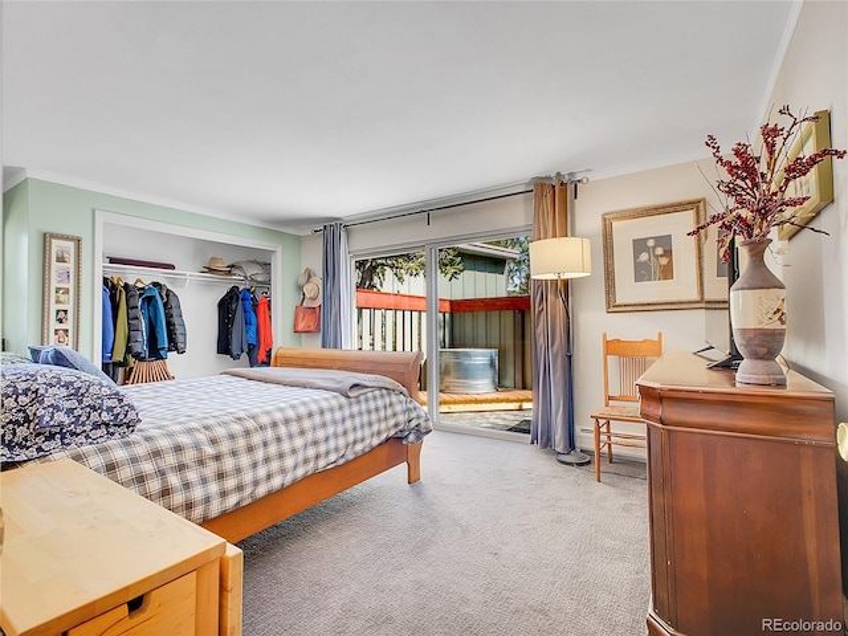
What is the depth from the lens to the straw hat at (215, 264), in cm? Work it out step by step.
Edges: (202, 266), (230, 270)
Real span parallel to the image plane ≈ 33.5 cm
Span in the image = √((230 - 202)² + (270 - 266)²) = 28 px
Focal length ≈ 440 px
Depth = focal length × real span / span in the image = 440 × 33.5 / 28 = 526.4 cm
